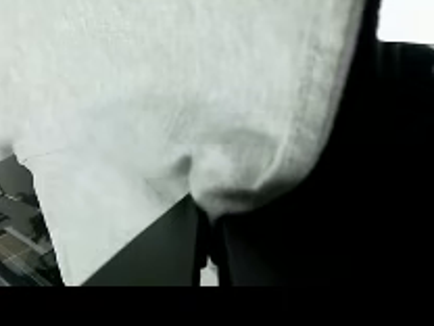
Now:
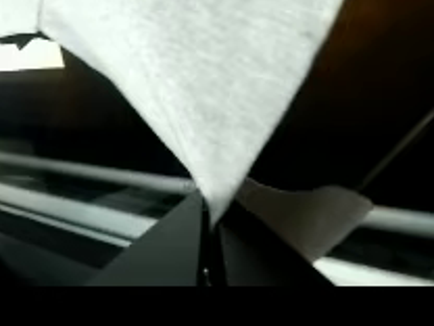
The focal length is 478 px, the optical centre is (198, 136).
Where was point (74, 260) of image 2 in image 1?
out of view
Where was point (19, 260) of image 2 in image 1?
out of view
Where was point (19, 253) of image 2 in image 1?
out of view
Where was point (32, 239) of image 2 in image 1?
out of view
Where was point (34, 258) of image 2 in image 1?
out of view
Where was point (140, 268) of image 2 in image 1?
on the gripper
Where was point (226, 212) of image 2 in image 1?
on the gripper
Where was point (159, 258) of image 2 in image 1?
on the gripper
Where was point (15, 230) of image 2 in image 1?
out of view
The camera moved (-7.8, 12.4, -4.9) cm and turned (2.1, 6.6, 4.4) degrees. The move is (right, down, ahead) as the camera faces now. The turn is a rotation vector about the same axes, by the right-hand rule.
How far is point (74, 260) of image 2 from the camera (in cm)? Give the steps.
Same point in image 1: out of view, so can't triangulate
Estimated depth: about 46.0 cm
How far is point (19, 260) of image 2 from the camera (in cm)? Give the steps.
Same point in image 1: out of view, so can't triangulate
Estimated depth: about 53.6 cm
